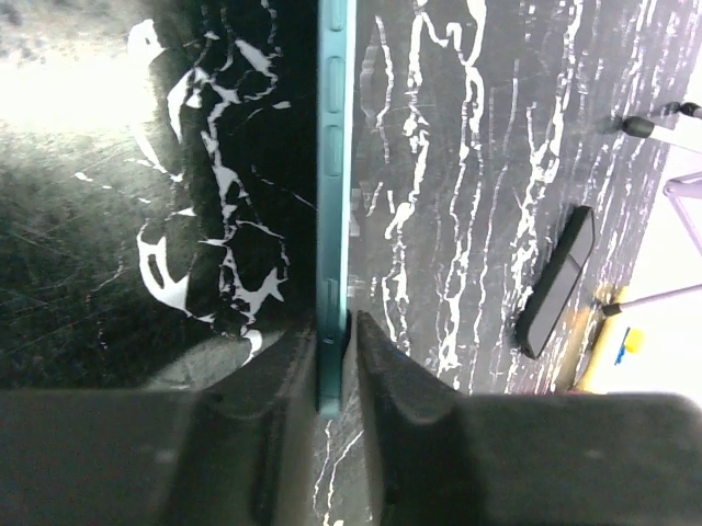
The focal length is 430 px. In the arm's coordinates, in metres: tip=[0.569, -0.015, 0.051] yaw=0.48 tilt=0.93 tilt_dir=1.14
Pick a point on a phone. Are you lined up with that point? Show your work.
Phone: pixel (327, 369)
Where the gripper would land if lowered vertically: (290, 297)
Error right in the image ≈ -0.025 m (as if seen from straight overhead; perspective puts the point's pixel right of the landing spot)
Error up in the image ≈ 0.000 m
Image right, in the arm's axes = (cos(yaw), sin(yaw)) = (cos(0.48), sin(0.48)) = (0.887, 0.462)
Image up, in the arm's axes = (-sin(yaw), cos(yaw)) = (-0.462, 0.887)
Move = error right × image right + error up × image up = -0.025 × (0.887, 0.462) + 0.000 × (-0.462, 0.887) = (-0.022, -0.012) m
Target = tip + move = (0.569, -0.015) + (-0.022, -0.012) = (0.547, -0.027) m
Distance to move = √((-0.022)² + (-0.012)²) = 0.025 m
Lined up (within 0.02 m)? 0.025 ≥ 0.02, so no
